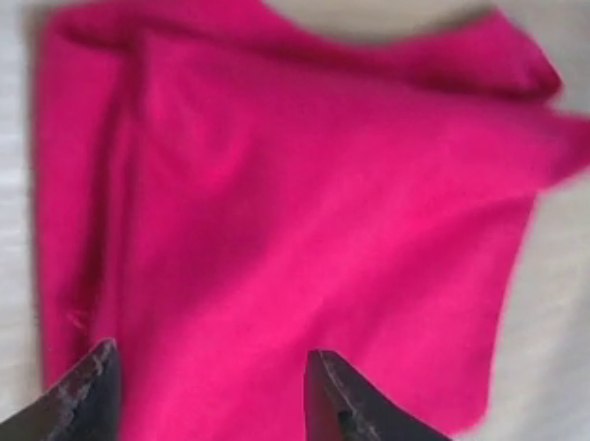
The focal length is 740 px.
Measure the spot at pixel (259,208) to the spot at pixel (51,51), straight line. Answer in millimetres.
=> That's roughly 81 mm.
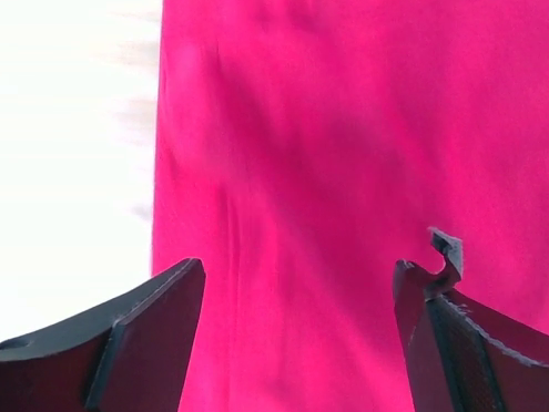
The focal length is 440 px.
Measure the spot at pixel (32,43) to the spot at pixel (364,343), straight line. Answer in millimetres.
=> That's roughly 200 mm.
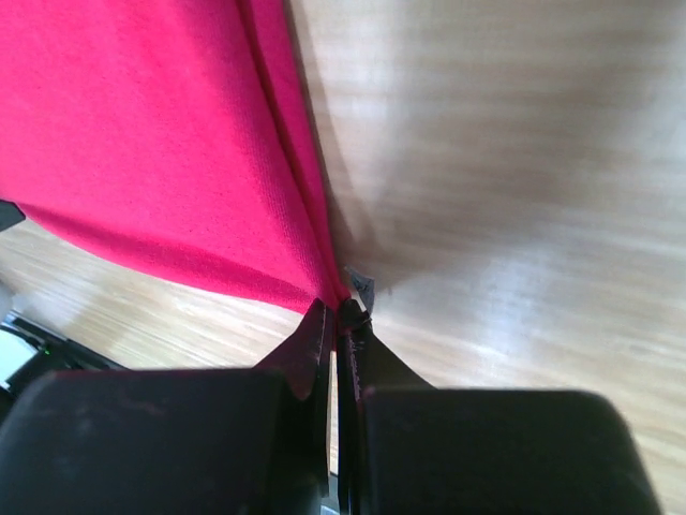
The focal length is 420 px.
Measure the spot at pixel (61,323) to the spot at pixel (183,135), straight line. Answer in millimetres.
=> That's roughly 436 mm.
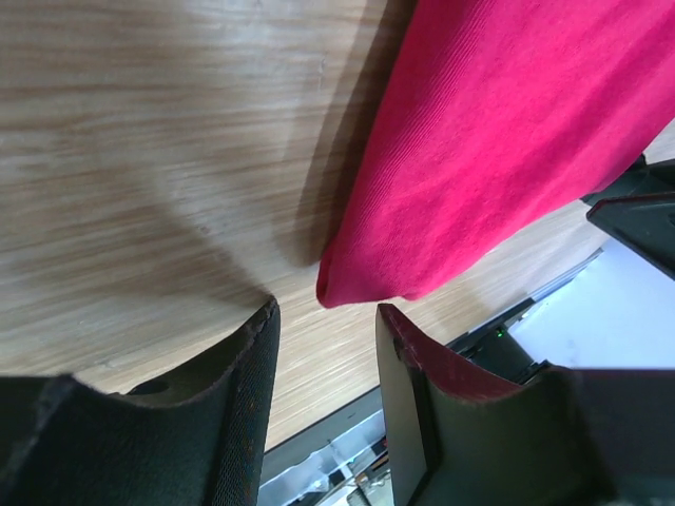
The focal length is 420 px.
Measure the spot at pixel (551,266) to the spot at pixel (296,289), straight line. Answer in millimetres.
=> That's roughly 429 mm.
